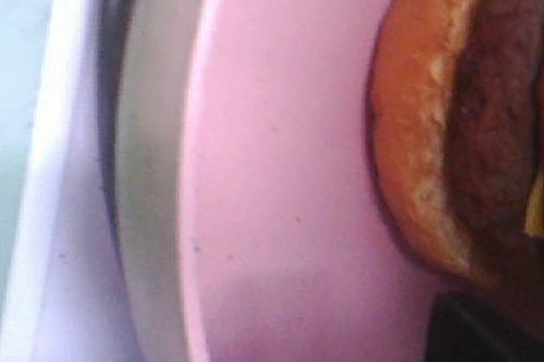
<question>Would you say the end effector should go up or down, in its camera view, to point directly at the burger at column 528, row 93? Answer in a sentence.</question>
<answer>To point right at the burger at column 528, row 93, the image-frame shift for the gripper is up.</answer>
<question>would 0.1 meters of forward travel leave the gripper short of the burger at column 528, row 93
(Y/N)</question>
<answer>N.</answer>
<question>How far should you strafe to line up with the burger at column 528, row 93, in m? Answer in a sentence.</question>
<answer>Laterally, the burger at column 528, row 93 lies away from the gripper tips by 0.076 meters right.</answer>
